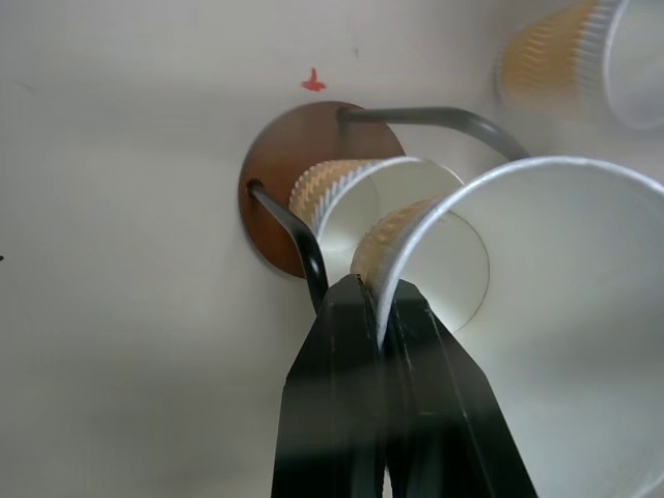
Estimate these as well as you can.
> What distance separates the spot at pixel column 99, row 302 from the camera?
22.7 cm
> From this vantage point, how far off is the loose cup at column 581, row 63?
19.1 cm
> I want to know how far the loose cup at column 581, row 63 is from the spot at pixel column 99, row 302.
27.6 cm
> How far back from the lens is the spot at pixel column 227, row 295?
24.9 cm
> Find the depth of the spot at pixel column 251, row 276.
25.1 cm
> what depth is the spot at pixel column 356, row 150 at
24.7 cm
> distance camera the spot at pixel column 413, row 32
24.5 cm
